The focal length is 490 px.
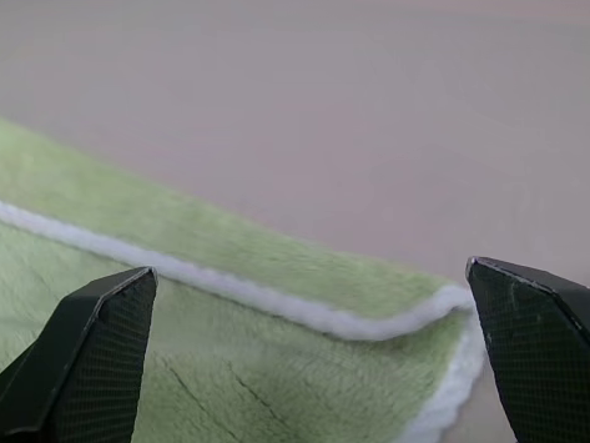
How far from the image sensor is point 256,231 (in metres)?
0.204

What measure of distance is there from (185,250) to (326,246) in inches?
2.23

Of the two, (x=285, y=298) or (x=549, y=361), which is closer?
(x=549, y=361)

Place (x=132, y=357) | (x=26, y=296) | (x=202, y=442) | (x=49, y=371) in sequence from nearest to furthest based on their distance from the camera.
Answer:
(x=49, y=371)
(x=132, y=357)
(x=202, y=442)
(x=26, y=296)

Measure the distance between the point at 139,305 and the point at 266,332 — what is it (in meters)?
0.074

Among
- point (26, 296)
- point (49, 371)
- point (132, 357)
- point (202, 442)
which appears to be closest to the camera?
point (49, 371)

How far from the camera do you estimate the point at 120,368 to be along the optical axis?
0.254 ft

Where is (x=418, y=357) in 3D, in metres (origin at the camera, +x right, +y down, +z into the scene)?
(0.037, 0.041, 0.148)

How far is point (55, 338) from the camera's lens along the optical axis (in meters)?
0.065

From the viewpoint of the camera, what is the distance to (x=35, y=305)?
17.7cm

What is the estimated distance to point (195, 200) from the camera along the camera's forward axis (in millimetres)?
226

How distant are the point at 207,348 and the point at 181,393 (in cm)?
1.8

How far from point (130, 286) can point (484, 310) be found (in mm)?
67

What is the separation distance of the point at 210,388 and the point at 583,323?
104mm

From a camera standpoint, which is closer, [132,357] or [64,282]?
[132,357]

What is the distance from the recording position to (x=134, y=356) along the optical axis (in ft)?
0.280

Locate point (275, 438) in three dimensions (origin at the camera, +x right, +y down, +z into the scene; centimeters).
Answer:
(-0.5, 5.8, 12.9)

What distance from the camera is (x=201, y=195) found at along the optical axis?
23.0cm

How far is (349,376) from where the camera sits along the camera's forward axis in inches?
5.59

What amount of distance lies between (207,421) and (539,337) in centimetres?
9.2

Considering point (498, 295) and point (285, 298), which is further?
point (285, 298)

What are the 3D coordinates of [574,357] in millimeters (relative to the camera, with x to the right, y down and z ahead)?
(38, 19, 69)

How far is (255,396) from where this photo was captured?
5.46 inches
